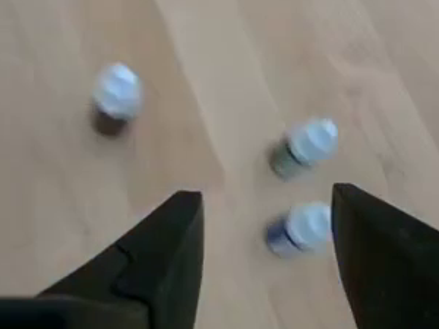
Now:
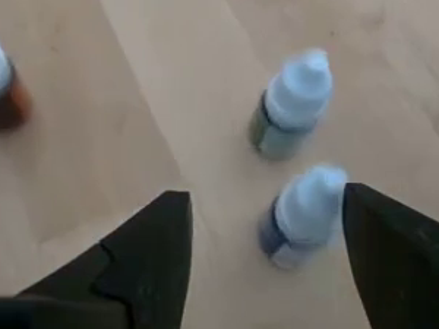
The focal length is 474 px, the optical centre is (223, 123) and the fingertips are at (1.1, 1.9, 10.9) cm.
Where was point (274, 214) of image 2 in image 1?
[284, 220]
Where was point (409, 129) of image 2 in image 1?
[368, 170]
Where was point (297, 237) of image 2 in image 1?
[299, 239]
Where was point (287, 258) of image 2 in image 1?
[289, 251]
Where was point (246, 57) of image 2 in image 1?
[269, 107]
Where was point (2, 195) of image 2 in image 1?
[112, 180]
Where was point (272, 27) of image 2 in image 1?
[287, 86]
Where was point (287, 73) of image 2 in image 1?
[310, 130]
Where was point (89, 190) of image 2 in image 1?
[165, 183]
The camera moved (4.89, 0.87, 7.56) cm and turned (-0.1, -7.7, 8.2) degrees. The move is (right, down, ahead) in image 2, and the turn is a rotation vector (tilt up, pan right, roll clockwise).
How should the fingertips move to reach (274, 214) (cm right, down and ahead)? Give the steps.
In image 1: (284, 220)
Lens distortion: small
Without the rotation = (284, 220) rotated by (0.1, 7.7, -8.2) degrees = (364, 207)
Shift in x = 364 - 274 = 90 px
Pixels from centre = 364 - 223 = 141 px
Depth = (focal length × move right - pixels from centre × move ahead) / shift = (474 × 4.89 - 141 × 7.56) / 90 = (2317.86 - 1065.96) / 90 = 1251.9 / 90 = 13.9 cm
Right of the camera = (x - centre x) × depth / focal length = (274 - 223) × 13.9 / 474 = 1.5 cm
Down from the camera = (y - centre y) × depth / focal length = (214 - 123) × 13.9 / 474 = 2.7 cm
From the fingertips = (right, down, depth) - fingertips = (1.5, 2.7, 13.9) - (1.1, 1.9, 10.9) = (0.4, 0.8, 3.0) cm
Between the fingers? no
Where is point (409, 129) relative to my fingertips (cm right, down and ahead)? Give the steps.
In image 1: (368, 170)
Lens distortion: small
Without the rotation = (368, 170) rotated by (0.1, 7.7, -8.2) degrees = (446, 145)
Shift in x = 446 - 409 = 37 px
Pixels from centre = 446 - 223 = 223 px
Depth = (focal length × move right - pixels from centre × move ahead) / shift = (474 × 4.89 - 223 × 7.56) / 37 = (2317.86 - 1685.88) / 37 = 631.98 / 37 = 17.1 cm
Right of the camera = (x - centre x) × depth / focal length = (409 - 223) × 17.1 / 474 = 6.7 cm
Down from the camera = (y - centre y) × depth / focal length = (129 - 123) × 17.1 / 474 = 0.2 cm
From the fingertips = (right, down, depth) - fingertips = (6.7, 0.2, 17.1) - (1.1, 1.9, 10.9) = (5.6, -1.7, 6.2) cm
Between the fingers? no
